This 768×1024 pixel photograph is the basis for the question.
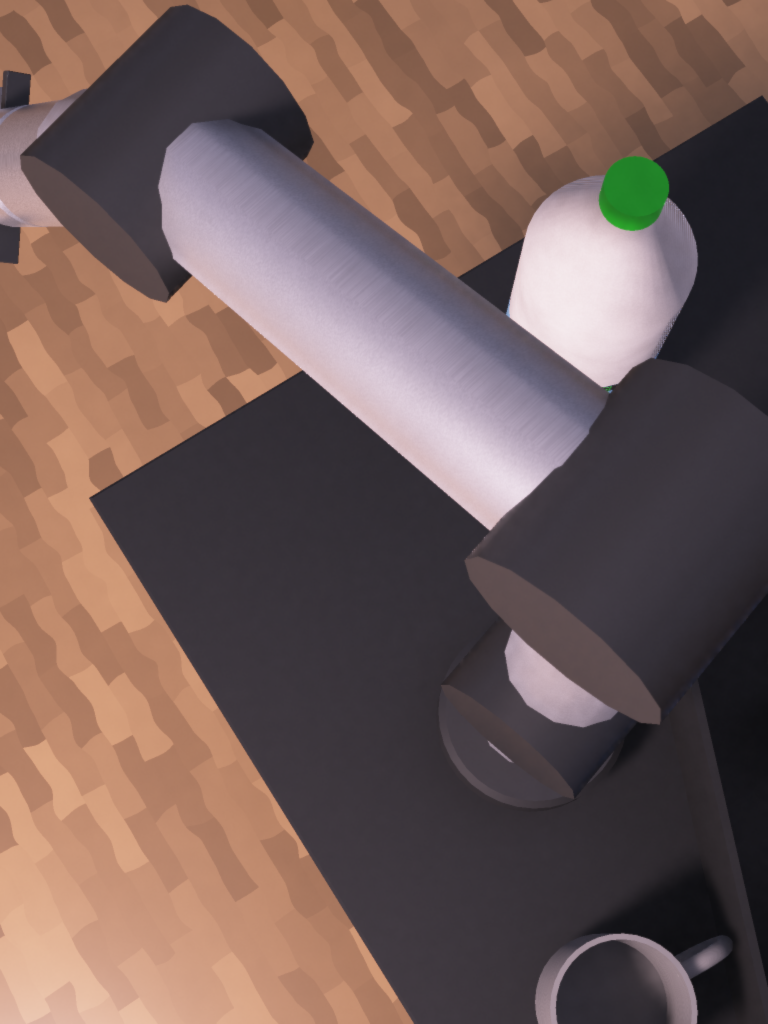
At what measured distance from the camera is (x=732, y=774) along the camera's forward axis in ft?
3.25

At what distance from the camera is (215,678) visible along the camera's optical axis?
3.286 feet

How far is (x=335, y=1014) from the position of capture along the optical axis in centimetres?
155.3

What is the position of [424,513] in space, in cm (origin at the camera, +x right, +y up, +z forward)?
(2.5, -0.1, 103.0)

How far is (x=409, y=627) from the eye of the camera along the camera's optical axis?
3.319ft

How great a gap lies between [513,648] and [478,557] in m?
0.20

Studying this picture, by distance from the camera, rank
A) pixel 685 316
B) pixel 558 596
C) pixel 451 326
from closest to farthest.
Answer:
pixel 558 596, pixel 451 326, pixel 685 316

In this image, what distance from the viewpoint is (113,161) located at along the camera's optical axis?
658 millimetres

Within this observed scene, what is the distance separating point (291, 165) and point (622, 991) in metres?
0.55

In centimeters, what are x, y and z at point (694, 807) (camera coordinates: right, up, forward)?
(18.4, -17.5, 97.3)

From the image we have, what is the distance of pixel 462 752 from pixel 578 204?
1.110 ft

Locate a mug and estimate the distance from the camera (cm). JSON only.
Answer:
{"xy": [623, 981], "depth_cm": 95.7}

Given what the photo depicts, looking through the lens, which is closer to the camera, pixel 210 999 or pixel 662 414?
pixel 662 414

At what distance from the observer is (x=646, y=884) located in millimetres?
975

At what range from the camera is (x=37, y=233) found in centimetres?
174.6

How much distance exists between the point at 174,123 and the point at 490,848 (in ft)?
1.64

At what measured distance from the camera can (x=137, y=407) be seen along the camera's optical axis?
1.70 m

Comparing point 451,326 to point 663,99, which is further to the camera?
point 663,99
